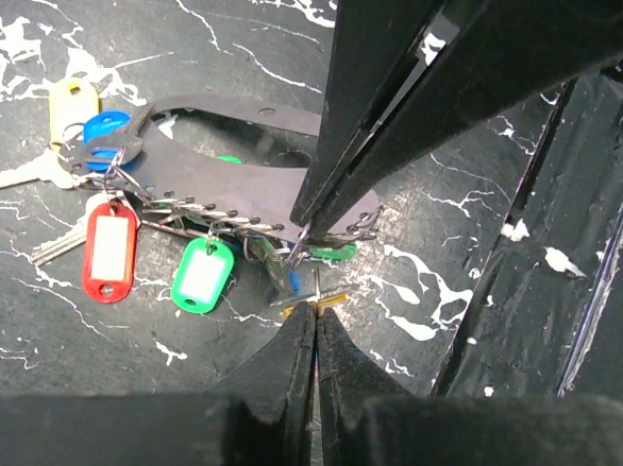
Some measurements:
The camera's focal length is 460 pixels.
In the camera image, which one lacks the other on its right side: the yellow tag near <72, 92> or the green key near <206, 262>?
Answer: the green key
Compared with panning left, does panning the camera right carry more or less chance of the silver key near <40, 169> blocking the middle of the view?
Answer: less
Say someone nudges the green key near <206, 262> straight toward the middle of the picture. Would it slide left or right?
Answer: right
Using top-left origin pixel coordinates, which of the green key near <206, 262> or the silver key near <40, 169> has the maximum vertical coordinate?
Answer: the green key
